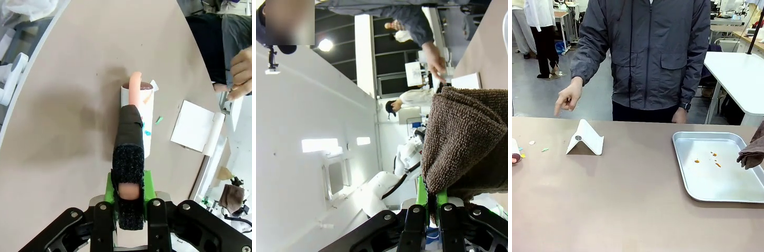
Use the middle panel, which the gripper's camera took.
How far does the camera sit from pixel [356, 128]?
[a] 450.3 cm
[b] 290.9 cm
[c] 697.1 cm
[a]
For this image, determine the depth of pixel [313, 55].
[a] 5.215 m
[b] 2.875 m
[b]
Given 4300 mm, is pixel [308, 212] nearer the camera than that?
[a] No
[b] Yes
[b]
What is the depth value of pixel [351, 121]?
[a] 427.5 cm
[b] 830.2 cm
[a]
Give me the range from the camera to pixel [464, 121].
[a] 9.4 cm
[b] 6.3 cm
[a]
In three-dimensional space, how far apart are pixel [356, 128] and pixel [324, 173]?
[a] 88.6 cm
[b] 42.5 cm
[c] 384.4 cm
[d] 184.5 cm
[d]
